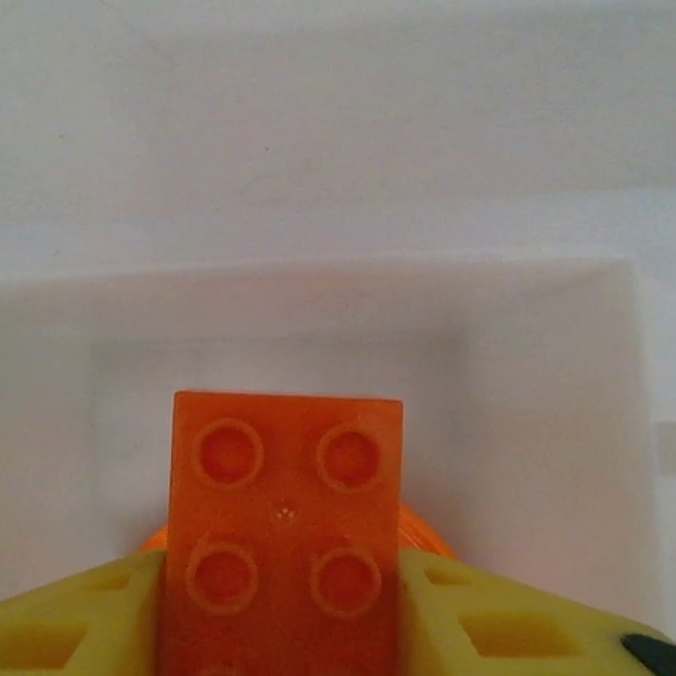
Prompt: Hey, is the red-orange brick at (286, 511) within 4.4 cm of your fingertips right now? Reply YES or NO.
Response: YES

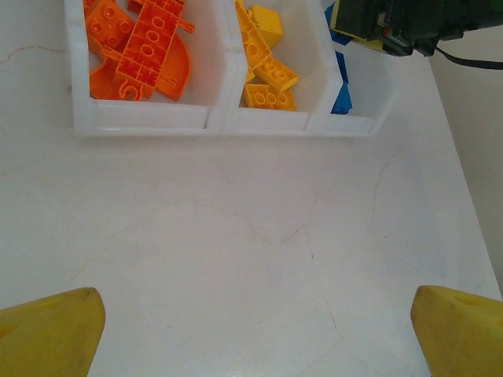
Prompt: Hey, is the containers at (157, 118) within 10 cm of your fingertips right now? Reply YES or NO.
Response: NO

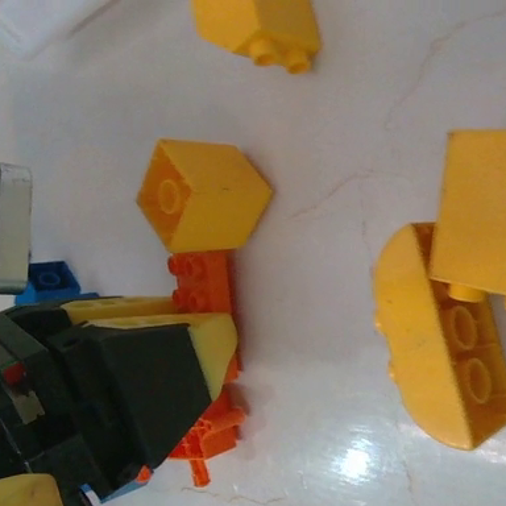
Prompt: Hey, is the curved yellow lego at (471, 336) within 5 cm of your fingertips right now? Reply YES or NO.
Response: NO

